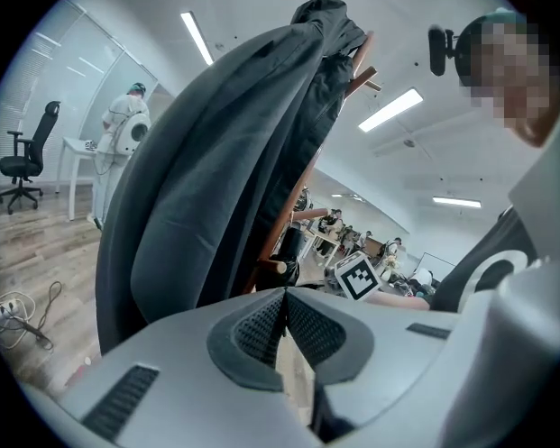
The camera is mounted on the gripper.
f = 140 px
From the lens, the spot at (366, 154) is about 3.019 meters away.
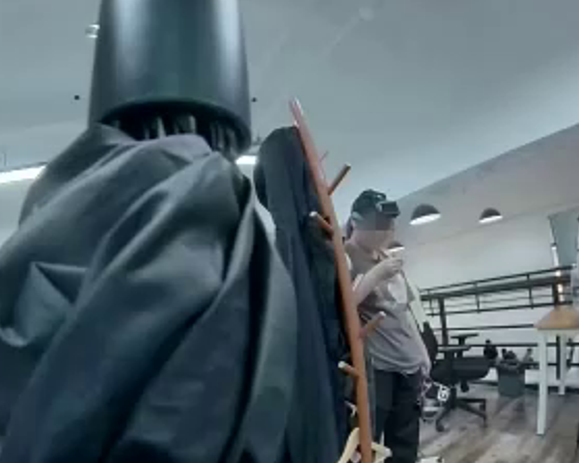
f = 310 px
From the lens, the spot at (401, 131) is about 4.110 meters away.
